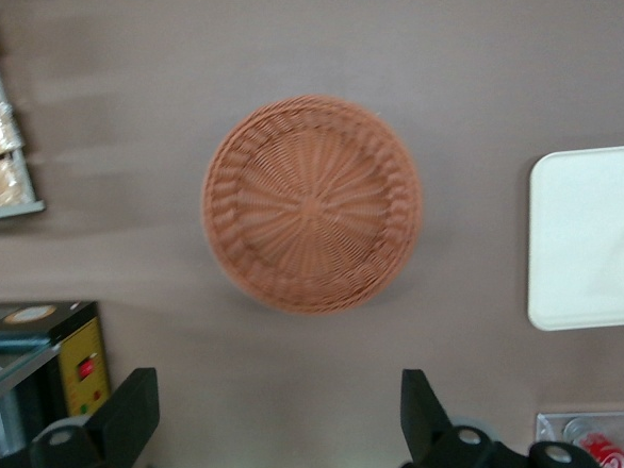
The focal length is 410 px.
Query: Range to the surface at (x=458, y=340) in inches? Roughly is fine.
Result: around 25 inches
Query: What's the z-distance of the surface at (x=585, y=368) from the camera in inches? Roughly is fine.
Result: around 25 inches
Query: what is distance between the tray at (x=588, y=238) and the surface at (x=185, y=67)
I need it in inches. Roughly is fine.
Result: around 25 inches
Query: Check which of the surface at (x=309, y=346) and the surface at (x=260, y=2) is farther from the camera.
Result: the surface at (x=309, y=346)
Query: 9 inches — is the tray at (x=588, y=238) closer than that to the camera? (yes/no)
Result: no
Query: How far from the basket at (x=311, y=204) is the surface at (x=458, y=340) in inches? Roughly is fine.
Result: around 12 inches
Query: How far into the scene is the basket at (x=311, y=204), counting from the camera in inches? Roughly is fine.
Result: around 23 inches
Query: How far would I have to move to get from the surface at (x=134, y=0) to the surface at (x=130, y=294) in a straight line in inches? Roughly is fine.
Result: around 16 inches
